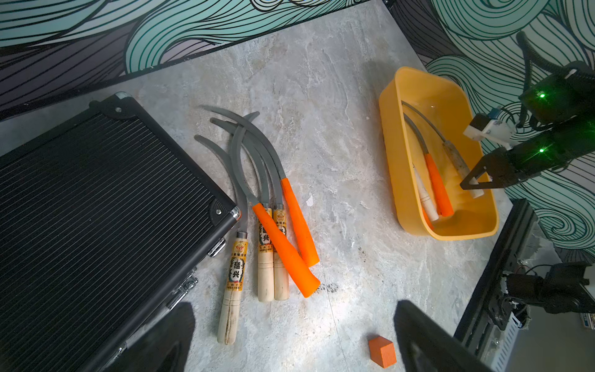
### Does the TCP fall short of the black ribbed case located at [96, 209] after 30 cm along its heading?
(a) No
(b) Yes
(a) No

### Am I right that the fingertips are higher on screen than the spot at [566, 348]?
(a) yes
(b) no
(a) yes

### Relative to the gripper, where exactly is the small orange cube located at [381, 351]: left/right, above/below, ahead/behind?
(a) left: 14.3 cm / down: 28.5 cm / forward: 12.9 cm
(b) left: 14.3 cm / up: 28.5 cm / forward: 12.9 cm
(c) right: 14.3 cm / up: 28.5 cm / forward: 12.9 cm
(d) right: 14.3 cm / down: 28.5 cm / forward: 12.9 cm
(d) right: 14.3 cm / down: 28.5 cm / forward: 12.9 cm

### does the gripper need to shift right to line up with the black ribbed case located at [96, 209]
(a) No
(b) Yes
(a) No

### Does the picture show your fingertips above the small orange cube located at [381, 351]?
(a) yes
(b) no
(a) yes

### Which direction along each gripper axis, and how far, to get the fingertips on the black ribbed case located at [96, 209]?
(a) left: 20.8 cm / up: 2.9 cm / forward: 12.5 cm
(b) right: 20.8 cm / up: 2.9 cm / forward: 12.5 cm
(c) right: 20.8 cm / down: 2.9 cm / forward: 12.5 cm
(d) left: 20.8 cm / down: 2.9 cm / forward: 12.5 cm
(d) left: 20.8 cm / down: 2.9 cm / forward: 12.5 cm

